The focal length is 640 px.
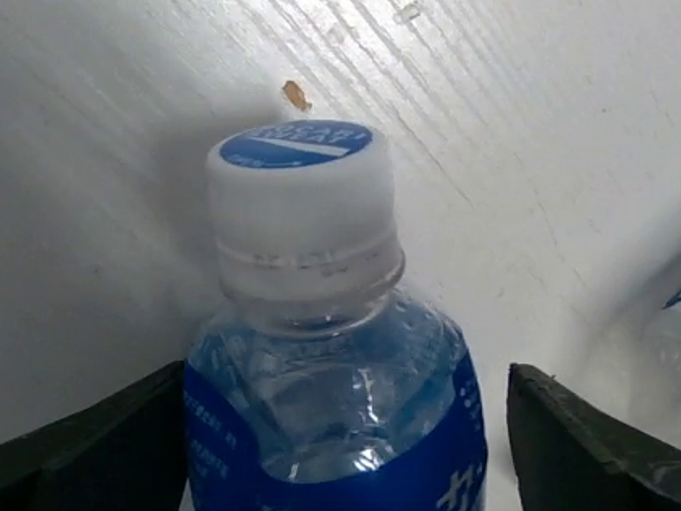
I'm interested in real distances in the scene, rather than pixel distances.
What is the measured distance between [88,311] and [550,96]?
0.116 metres

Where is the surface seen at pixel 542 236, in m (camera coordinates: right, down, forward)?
(0.054, -0.005, 0.167)

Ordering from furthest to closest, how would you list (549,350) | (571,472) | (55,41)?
(549,350), (55,41), (571,472)

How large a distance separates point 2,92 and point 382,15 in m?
0.073

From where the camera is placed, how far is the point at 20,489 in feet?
0.249

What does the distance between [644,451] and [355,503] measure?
0.043 meters

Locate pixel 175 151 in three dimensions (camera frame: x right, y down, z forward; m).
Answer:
(-0.033, -0.021, 0.130)

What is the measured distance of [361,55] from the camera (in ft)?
0.439

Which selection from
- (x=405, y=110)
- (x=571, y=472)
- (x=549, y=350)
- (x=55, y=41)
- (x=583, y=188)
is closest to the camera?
(x=571, y=472)

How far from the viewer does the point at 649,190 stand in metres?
0.172

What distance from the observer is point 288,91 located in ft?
0.433

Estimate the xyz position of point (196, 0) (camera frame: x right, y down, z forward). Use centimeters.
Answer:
(-2.6, -4.6, 12.1)

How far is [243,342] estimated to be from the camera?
4.23 inches

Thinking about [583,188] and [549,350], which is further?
[549,350]

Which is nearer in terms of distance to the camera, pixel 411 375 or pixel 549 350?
pixel 411 375

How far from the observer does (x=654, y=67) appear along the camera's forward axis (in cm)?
15.6

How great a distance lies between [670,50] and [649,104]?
1.3 centimetres

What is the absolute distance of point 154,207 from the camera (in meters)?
0.133

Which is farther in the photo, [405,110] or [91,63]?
[405,110]

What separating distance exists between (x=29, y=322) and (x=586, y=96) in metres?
0.136

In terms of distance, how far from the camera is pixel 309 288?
4.05 inches

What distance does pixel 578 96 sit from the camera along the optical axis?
6.03 inches

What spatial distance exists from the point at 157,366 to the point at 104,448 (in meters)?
0.050
